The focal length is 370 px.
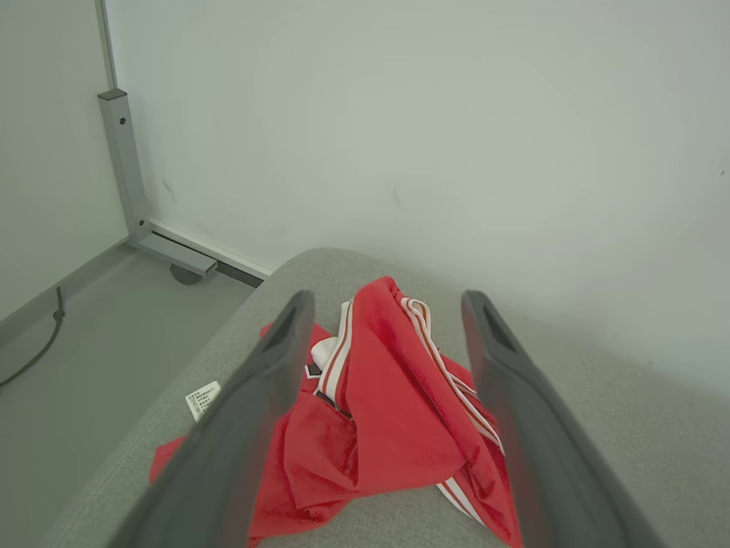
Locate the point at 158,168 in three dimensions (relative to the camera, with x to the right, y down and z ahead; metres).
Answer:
(-0.409, -0.208, 0.740)

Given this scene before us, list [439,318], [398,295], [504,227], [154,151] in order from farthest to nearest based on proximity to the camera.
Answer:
[154,151], [504,227], [439,318], [398,295]

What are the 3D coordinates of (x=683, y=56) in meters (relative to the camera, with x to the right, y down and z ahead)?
(0.353, -0.241, 0.375)

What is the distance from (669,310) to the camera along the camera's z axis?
54.1cm

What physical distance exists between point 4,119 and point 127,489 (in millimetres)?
512

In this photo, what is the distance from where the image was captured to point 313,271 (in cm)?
47.9

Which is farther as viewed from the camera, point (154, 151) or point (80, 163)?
point (154, 151)

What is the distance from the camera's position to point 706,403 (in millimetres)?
444

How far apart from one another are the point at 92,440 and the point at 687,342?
932 mm

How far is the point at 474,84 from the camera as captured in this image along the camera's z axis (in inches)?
18.28

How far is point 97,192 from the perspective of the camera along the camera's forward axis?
66.7 cm

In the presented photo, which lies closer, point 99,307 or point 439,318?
point 439,318

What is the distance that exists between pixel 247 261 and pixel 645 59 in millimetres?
743

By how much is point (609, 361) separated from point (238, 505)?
1.717 ft

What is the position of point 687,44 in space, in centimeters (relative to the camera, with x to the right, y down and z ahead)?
(35.2, -25.1, 36.8)

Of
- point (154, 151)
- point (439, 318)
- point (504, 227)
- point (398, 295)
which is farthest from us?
point (154, 151)

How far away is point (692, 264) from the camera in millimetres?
492

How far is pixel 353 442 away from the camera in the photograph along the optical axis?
0.886ft

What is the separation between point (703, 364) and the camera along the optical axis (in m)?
0.571

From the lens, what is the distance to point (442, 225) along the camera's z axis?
59.4 centimetres

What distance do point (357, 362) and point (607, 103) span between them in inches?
16.79

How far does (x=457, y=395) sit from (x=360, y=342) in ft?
0.294
